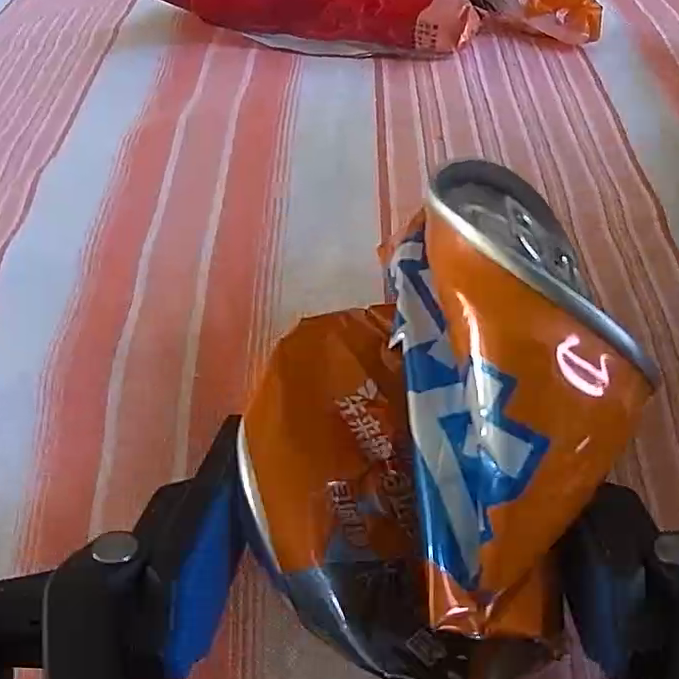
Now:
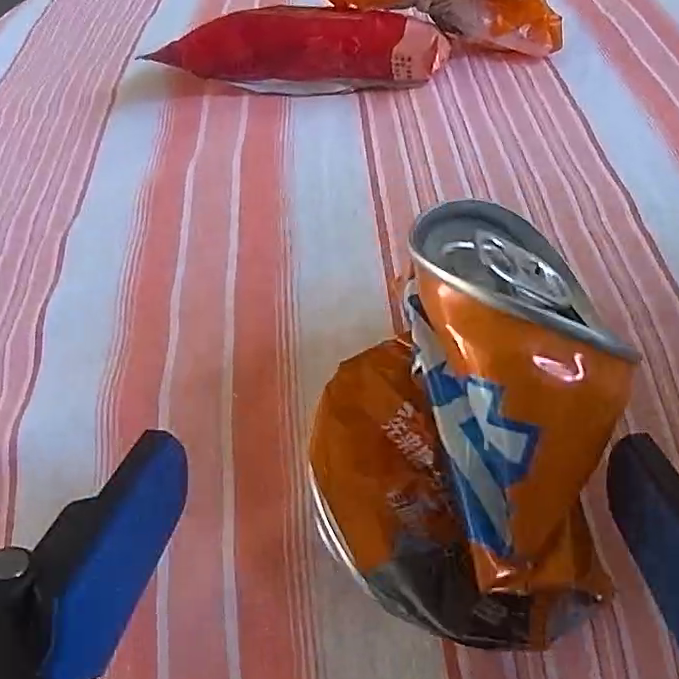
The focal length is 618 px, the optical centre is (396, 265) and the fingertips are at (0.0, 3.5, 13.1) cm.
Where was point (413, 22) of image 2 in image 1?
out of view
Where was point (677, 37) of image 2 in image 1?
out of view
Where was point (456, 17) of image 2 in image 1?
out of view
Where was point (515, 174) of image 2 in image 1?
[537, 161]
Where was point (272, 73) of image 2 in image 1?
[286, 27]
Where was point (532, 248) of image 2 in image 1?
[554, 235]
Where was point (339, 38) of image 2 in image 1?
out of view
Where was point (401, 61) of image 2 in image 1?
[426, 29]
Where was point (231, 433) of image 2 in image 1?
[188, 407]
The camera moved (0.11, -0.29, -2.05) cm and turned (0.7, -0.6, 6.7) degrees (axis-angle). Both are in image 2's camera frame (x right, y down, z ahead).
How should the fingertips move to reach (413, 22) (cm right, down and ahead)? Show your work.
Match in image 1: out of view, so can't triangulate
Depth ≈ 22.2 cm
Right of the camera ≈ 0.7 cm
Down from the camera ≈ -9.2 cm
From the fingertips = (right, down, depth) − fingertips = (0.7, -9.2, 22.2) − (0.0, 3.5, 13.1) = (0.7, -12.7, 9.1) cm
Between the fingers? no
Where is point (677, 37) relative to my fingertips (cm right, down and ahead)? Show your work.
Match in image 1: out of view, so can't triangulate
Depth ≈ 25.6 cm
Right of the camera ≈ 13.3 cm
Down from the camera ≈ -10.8 cm
From the fingertips = (right, down, depth) − fingertips = (13.3, -10.8, 25.6) − (0.0, 3.5, 13.1) = (13.3, -14.3, 12.5) cm
Between the fingers? no
